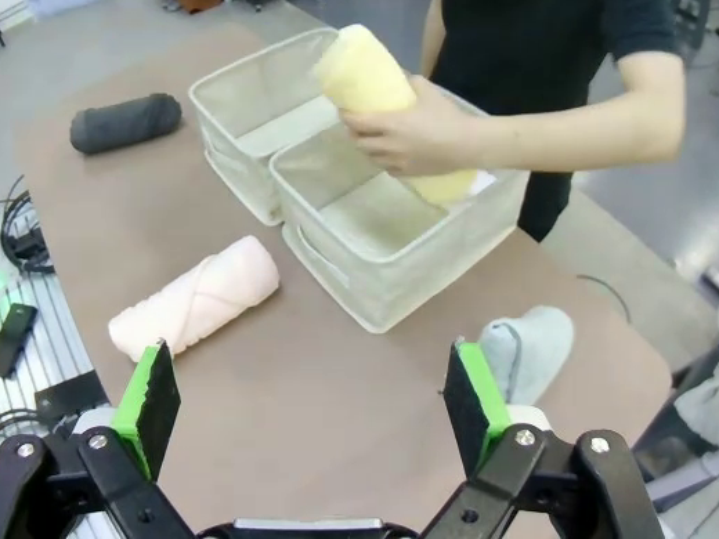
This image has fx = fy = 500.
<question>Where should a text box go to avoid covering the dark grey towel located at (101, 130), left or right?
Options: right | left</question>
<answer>right</answer>
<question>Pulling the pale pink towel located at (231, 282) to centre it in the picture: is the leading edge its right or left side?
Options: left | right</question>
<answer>right</answer>
